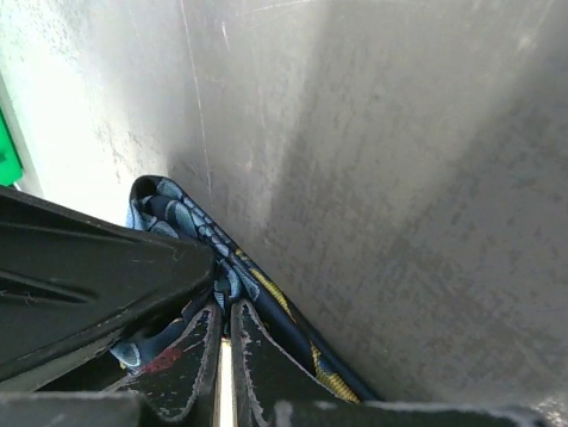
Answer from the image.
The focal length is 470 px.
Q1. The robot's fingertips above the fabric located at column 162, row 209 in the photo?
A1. no

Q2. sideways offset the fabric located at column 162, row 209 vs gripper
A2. 2.2 centimeters to the left

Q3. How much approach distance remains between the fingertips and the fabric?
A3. 2.7 centimeters

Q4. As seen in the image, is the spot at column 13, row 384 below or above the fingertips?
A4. below

